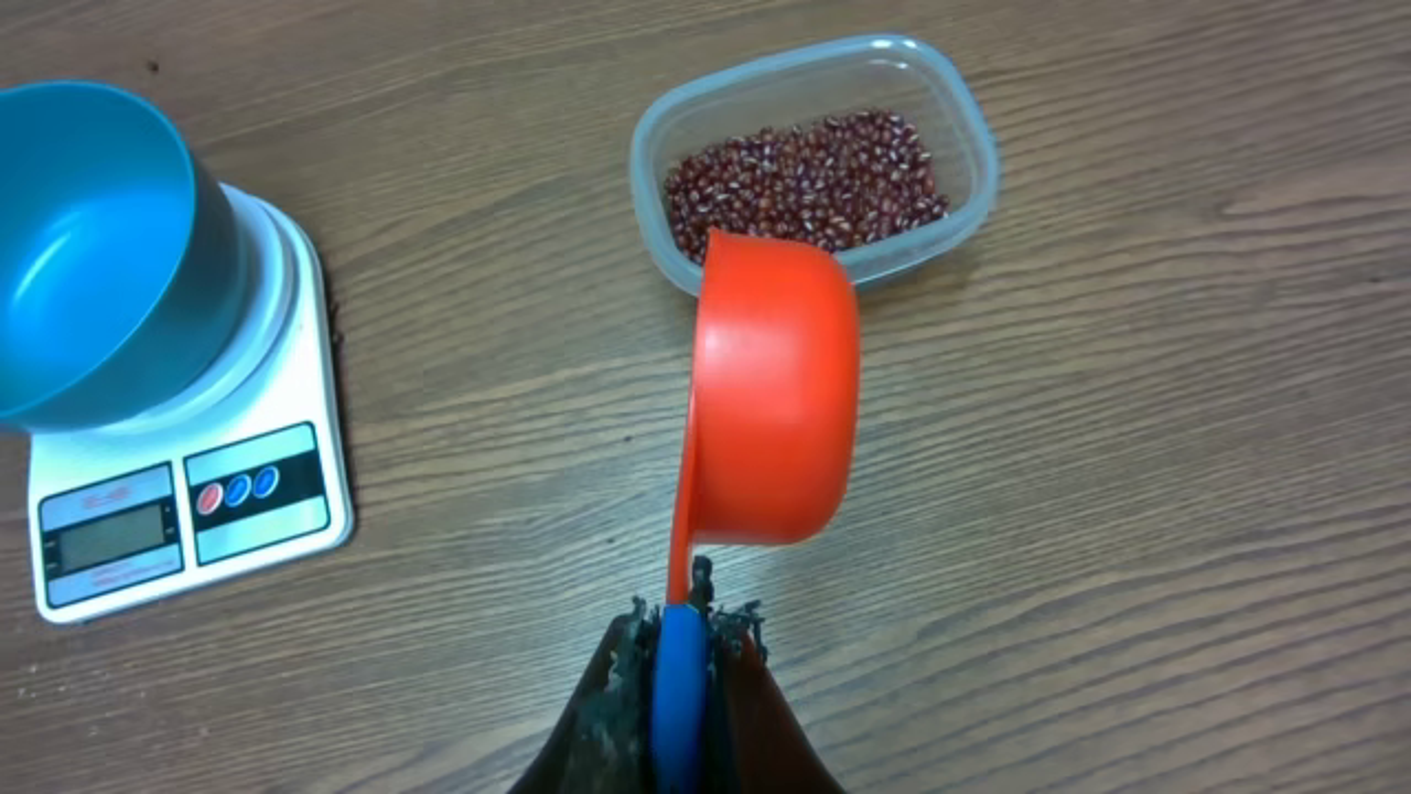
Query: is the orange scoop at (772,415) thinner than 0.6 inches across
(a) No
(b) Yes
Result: a
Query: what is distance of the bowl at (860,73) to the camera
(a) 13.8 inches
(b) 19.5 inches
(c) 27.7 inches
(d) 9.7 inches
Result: a
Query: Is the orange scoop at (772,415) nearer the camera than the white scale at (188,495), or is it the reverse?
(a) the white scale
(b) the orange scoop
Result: b
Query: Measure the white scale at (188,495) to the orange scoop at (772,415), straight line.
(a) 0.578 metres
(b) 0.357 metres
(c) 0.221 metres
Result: b
